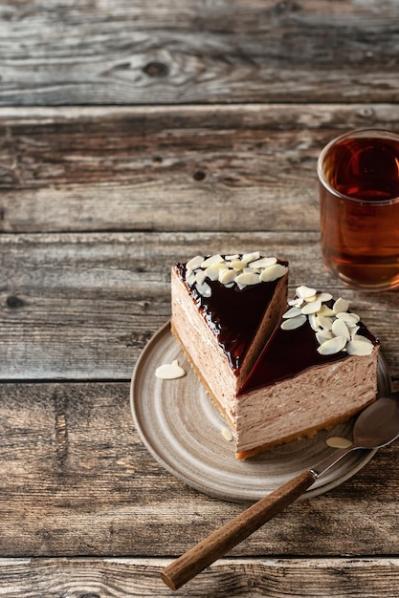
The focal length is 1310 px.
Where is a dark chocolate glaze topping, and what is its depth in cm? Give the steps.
Pixel: (292, 356)
Endpoints: (238, 391), (365, 327)
Size in the image = sqrt((365 - 238)**2 + (391 - 327)**2) = 142 px
True size ~ 9.1 cm
Distance from the camera = focal length * true size / size in the image = 1310 * 9.1 / 142 = 84.0 cm
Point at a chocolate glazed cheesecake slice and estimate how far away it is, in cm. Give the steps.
Pixel: (227, 318)
Endpoints: (231, 425), (236, 255)
Size in the image = sqrt((236 - 231)**2 + (425 - 255)**2) = 170 px
True size ~ 11.4 cm
Distance from the camera = focal length * true size / size in the image = 1310 * 11.4 / 170 = 87.8 cm
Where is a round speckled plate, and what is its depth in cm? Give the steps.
Pixel: (206, 443)
Endpoints: (131, 399), (342, 481)
Size in the image = sqrt((342 - 131)**2 + (481 - 399)**2) = 226 px
True size ~ 14.9 cm
Distance from the camera = focal length * true size / size in the image = 1310 * 14.9 / 226 = 86.4 cm
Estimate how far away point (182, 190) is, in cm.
107.6
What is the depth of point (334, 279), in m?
0.997
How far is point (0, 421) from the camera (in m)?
0.905
